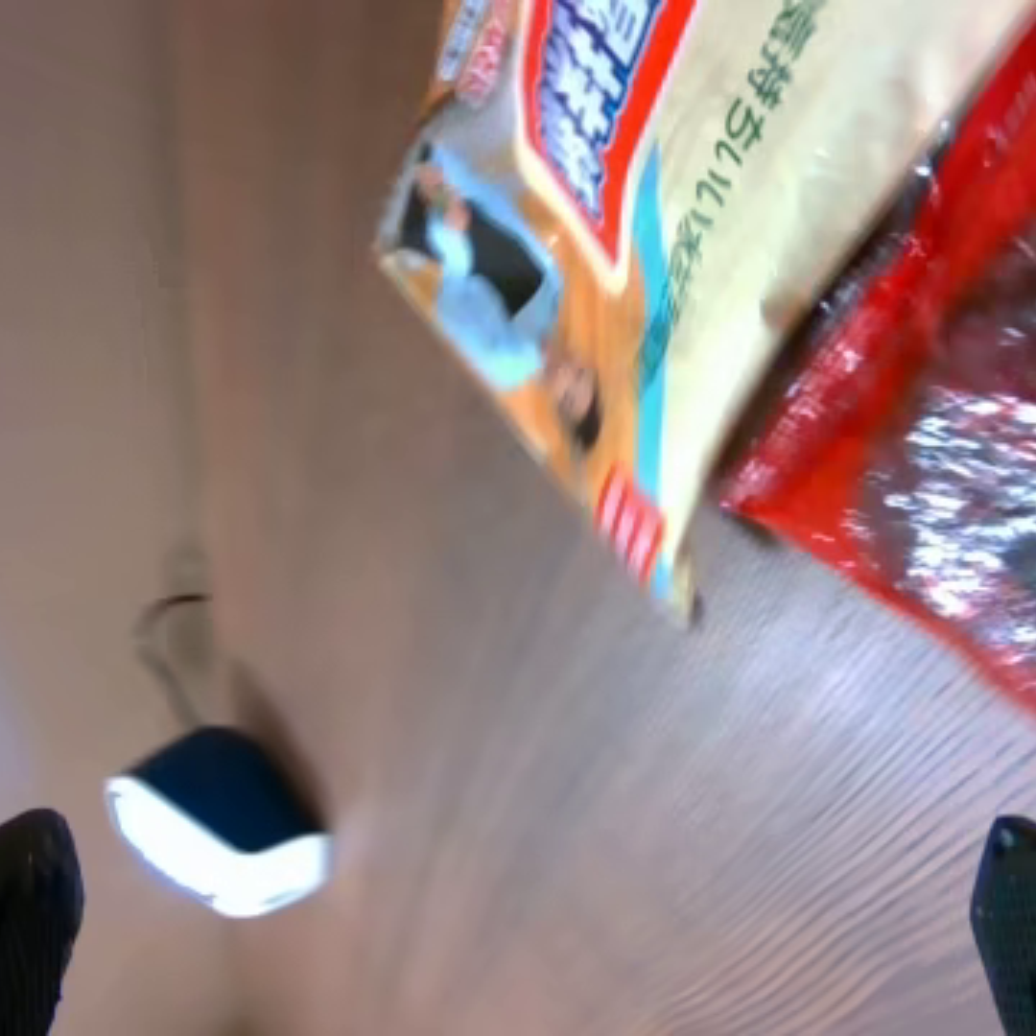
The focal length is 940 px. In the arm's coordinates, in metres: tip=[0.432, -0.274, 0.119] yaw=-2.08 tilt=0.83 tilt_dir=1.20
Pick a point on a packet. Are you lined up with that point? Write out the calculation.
Packet: at (666, 142)
Spot straight below the gripper: (942, 549)
Error right in the picture ≈ -0.058 m
Error up in the picture ≈ 0.053 m
Picture right, in the arm's axes = (cos(yaw), sin(yaw)) = (cos(-2.08), sin(-2.08)) = (-0.487, -0.873)
Picture up, in the arm's axes = (-sin(yaw), cos(yaw)) = (0.873, -0.487)
Move = error right * picture right + error up * picture up = -0.058 * (-0.487, -0.873) + 0.053 * (0.873, -0.487) = (0.075, 0.025) m
New position = tip + move = (0.432, -0.274) + (0.075, 0.025) = (0.507, -0.249) m
Distance to move = sqrt(0.075^2 + 0.025^2) = 0.079 m
Lined up (within 0.02 m)? 0.079 >= 0.02, so no
